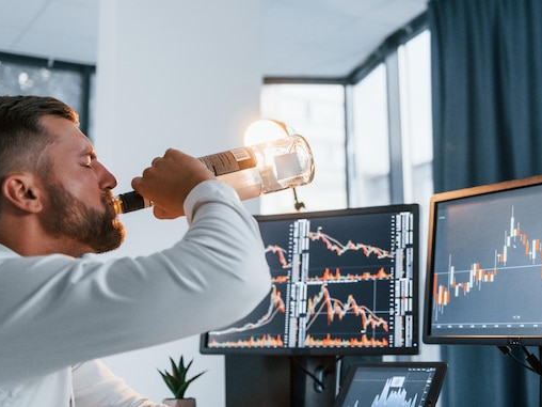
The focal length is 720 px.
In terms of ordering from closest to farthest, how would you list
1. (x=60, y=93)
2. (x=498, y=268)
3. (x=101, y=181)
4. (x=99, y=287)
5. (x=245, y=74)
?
(x=99, y=287) < (x=101, y=181) < (x=498, y=268) < (x=245, y=74) < (x=60, y=93)

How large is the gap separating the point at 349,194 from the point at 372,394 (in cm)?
309

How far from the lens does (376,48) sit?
13.5 ft

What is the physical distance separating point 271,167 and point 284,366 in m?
0.54

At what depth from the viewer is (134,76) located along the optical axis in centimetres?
261

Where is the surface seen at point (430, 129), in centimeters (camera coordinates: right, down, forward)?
(83, -38, 372)

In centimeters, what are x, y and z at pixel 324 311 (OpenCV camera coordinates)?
(13, 26, 171)

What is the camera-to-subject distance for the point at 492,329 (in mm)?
1459

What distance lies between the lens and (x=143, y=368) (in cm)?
243

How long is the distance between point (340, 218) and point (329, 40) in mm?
2380

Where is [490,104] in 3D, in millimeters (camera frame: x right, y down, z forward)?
(904, -409, 2947)

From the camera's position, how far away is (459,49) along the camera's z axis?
320 centimetres

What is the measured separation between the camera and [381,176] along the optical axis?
4.25m

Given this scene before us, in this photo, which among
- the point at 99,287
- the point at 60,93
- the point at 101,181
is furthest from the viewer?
the point at 60,93

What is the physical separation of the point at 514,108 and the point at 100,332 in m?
2.40

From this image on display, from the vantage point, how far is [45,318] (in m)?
0.77

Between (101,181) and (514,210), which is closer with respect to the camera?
(101,181)

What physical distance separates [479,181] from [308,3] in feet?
4.04

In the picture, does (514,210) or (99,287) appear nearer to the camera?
(99,287)

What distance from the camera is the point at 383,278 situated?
1.67 m

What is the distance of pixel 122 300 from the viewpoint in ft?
2.52

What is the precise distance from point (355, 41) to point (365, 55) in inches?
9.0

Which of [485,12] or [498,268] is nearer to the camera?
[498,268]
